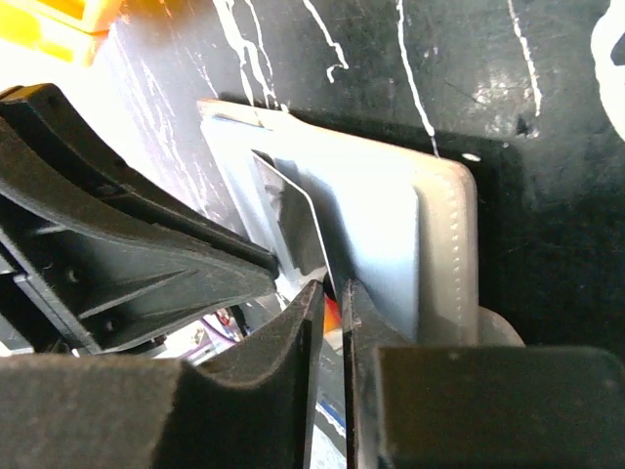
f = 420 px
[INFO] estimated depth of the point at (104, 344): 8 inches
[INFO] estimated depth of the point at (556, 442): 1 inch
[INFO] estimated depth of the point at (480, 259): 4 inches
[INFO] estimated depth of the point at (301, 124): 6 inches
[INFO] estimated depth of the point at (442, 136): 4 inches
[INFO] estimated depth of the point at (64, 187): 6 inches
[INFO] the point at (26, 242) depth value: 6 inches
